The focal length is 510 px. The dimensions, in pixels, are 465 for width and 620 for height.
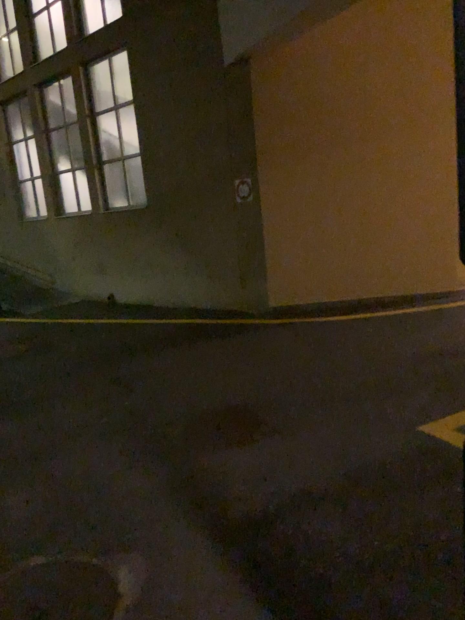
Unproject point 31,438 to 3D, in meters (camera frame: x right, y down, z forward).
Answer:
(-1.56, 1.06, 4.01)

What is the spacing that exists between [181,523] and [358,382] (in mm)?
2332

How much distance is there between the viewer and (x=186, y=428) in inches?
151

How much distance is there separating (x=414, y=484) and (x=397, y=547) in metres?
0.56

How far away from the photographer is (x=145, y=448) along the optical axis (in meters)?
3.57

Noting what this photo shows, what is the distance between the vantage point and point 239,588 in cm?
210

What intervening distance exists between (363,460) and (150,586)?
1.48 m

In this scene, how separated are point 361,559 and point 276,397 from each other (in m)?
2.17

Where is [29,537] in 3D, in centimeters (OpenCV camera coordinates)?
(-103, 119, 261)

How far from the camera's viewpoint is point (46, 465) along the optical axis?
137 inches

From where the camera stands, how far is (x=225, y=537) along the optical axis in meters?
2.45

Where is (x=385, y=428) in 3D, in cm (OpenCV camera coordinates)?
(104, 85, 348)

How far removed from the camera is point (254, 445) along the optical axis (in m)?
3.43

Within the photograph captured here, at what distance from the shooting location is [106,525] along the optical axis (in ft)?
8.68

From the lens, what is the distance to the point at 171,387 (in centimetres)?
490

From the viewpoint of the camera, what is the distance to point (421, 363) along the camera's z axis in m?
4.77

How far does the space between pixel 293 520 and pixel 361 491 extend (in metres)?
0.44
